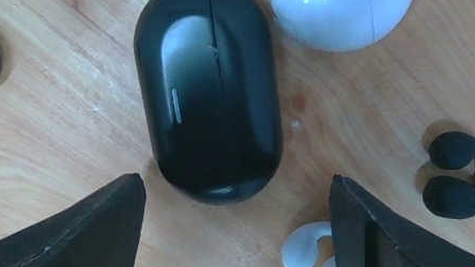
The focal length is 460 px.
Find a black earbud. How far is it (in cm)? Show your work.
Position in the image: (456, 198)
Edge pixels: (455, 218), (466, 134)
Size in pixels = √((466 − 455)² + (218 − 134)²) = 85 px
Real size ≈ 2.6 cm
Depth = focal length × real size ÷ size in pixels = 460 × 2.6 ÷ 85 = 14.1 cm
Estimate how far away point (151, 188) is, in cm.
15.9
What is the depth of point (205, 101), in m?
0.125
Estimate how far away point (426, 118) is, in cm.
14.5
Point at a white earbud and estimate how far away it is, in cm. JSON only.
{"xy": [299, 248], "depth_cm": 15.2}
